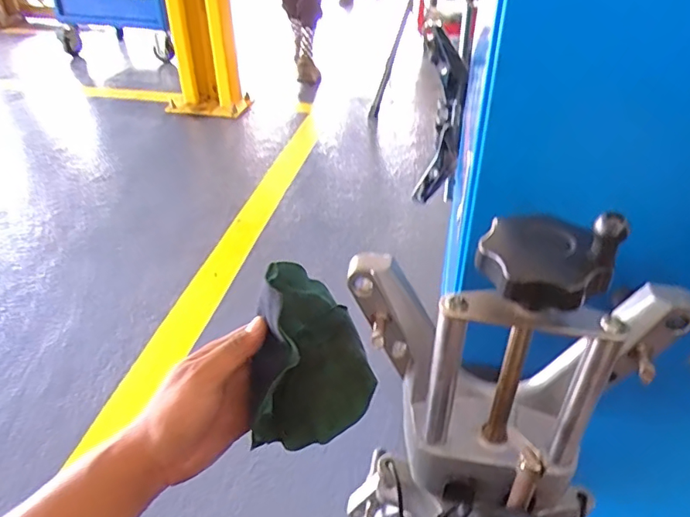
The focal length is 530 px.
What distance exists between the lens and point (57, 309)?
4.462 feet

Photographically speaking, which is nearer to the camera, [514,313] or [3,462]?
[514,313]

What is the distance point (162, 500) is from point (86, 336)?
0.530 m

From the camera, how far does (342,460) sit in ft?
3.276

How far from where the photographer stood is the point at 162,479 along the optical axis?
383 millimetres

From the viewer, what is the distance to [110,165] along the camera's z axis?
1.989 metres

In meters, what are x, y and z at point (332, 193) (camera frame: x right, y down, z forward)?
(-0.043, -0.219, 1.803)

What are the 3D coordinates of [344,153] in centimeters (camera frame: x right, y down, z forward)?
(-0.1, -39.9, 202.5)

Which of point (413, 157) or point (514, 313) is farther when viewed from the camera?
point (413, 157)

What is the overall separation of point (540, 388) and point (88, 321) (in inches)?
48.00

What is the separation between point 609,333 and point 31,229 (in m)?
1.854

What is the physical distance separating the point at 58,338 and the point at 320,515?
776 mm

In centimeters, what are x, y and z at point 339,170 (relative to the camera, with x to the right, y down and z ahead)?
(-2.1, -31.6, 191.6)

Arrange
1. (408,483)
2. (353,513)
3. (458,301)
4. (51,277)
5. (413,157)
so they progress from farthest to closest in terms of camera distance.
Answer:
(413,157)
(51,277)
(353,513)
(408,483)
(458,301)

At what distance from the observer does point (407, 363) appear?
437mm

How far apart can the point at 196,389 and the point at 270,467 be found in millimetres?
676

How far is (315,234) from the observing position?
1631mm

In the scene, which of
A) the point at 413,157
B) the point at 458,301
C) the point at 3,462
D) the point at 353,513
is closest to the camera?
the point at 458,301

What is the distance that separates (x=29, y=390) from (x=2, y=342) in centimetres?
21.2

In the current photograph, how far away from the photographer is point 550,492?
1.295 feet

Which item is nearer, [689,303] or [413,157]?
[689,303]

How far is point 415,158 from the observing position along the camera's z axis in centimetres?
206.9

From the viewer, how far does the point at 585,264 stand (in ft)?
0.925
